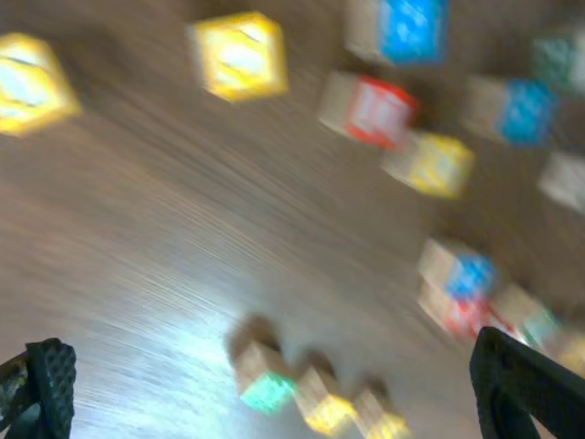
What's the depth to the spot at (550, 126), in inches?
That's 12.0 in.
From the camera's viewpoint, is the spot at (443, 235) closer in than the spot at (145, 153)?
no
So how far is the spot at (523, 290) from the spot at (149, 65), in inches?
Estimated: 14.3 in.
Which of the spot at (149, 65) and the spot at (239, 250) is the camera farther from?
The spot at (239, 250) is further away.
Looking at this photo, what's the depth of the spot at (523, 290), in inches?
Estimated at 14.7 in.
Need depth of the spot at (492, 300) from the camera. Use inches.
It's roughly 14.3 in from the lens.
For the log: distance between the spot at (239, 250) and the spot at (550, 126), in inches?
9.6 in or so.
